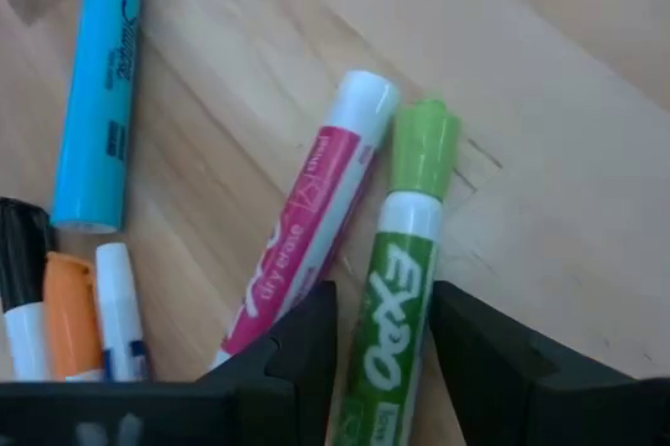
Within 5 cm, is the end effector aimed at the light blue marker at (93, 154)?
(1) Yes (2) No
(2) No
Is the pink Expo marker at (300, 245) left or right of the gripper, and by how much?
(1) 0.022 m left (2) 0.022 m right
(1) 0.022 m left
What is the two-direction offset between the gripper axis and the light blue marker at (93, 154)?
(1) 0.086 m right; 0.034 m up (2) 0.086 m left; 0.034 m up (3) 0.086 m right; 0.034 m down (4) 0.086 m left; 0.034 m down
(2) 0.086 m left; 0.034 m up
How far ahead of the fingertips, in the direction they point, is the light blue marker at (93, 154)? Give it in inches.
0.9 in
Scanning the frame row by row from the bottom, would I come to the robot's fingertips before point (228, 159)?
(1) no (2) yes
(2) yes
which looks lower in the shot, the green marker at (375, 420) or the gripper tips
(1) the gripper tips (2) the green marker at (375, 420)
(2) the green marker at (375, 420)
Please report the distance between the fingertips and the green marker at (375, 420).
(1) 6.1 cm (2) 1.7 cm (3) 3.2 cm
(3) 3.2 cm
